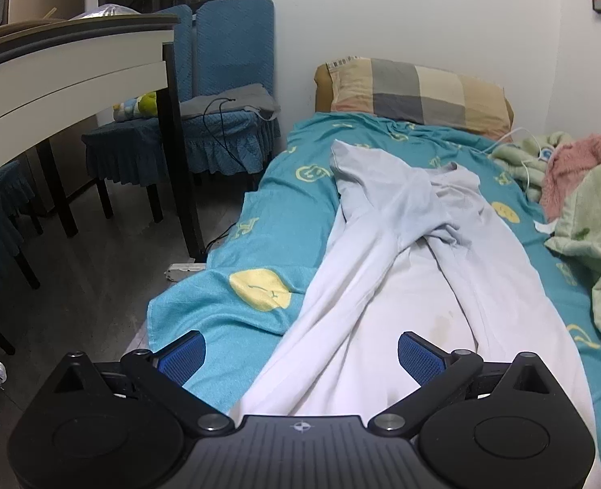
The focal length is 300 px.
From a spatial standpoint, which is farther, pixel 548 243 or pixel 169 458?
pixel 548 243

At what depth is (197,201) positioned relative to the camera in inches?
49.88

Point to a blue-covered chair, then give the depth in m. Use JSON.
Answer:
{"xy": [203, 130], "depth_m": 0.947}

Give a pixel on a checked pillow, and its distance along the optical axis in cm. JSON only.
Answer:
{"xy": [413, 91], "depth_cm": 88.9}

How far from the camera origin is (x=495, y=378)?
76 millimetres

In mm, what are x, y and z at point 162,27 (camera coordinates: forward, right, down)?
(516, -324, -517)

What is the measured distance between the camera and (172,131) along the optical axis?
0.71 m

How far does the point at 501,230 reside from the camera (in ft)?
1.23

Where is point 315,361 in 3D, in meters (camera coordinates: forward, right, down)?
(0.215, 0.011, 0.088)

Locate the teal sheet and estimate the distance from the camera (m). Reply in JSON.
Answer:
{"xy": [296, 207], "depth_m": 0.459}

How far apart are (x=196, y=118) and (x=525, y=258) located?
1.00 meters

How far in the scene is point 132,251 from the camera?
1.01 m

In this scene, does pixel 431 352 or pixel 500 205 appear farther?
pixel 500 205

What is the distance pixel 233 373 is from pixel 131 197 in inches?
54.82

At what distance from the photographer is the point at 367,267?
29.9cm

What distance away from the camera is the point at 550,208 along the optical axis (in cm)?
49.2

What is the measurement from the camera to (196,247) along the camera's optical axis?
94.2 cm

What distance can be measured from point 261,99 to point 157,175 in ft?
1.62

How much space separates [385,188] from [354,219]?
0.331 feet

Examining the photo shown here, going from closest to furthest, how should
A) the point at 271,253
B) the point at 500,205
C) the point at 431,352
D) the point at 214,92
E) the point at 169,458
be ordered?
the point at 169,458 → the point at 431,352 → the point at 271,253 → the point at 500,205 → the point at 214,92
